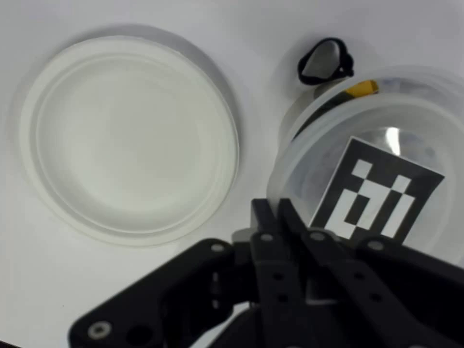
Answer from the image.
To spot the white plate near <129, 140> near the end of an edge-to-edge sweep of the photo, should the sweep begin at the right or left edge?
right
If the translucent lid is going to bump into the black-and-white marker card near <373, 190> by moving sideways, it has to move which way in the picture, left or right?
left
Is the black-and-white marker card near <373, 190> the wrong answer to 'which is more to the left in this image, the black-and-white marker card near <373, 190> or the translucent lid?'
no
